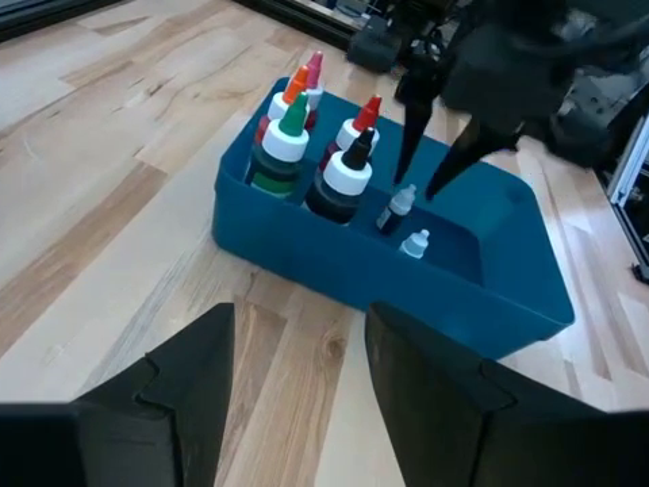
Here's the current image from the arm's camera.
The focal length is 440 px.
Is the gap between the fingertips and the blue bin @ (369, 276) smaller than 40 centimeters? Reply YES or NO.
YES.
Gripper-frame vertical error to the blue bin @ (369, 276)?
Down: 6.4 centimeters.
